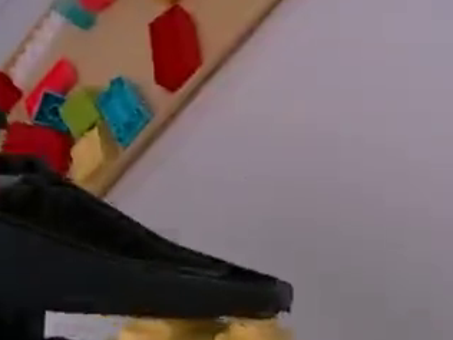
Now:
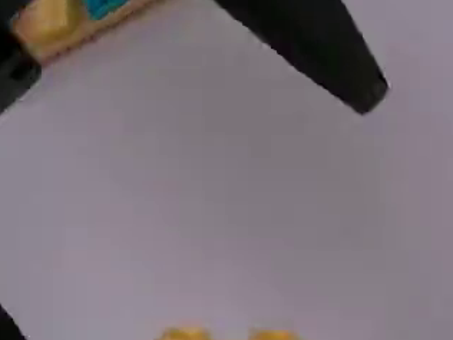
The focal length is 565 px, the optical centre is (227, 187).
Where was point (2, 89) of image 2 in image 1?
moved
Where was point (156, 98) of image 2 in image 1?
[197, 200]
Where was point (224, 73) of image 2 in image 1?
[251, 156]
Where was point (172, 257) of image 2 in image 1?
out of view
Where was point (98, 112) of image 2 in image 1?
hidden
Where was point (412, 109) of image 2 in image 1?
[443, 126]
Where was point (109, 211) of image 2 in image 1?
hidden
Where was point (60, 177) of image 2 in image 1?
hidden
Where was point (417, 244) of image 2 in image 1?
out of view
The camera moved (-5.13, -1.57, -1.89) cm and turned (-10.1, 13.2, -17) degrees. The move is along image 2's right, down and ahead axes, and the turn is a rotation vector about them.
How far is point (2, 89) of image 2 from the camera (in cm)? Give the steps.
In image 1: it moved, so can't triangulate
Estimated depth ~ 14.5 cm
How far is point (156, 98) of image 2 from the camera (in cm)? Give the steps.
In image 1: (197, 200)
Lens distortion: small
Corrected for the turn = (197, 200) rotated by (10.1, -13.2, 17) degrees = (75, 69)
Shift in x = 75 - 156 = -81 px
Pixels from centre = 75 - 227 = -152 px
Depth = (focal length * move right - pixels from centre * move ahead) / shift = (565 * (-5.13) - (-152) * (-1.89)) / (-81) = (-2898.45 - 287.28) / (-81) = -3185.73 / (-81) = 39.3 cm
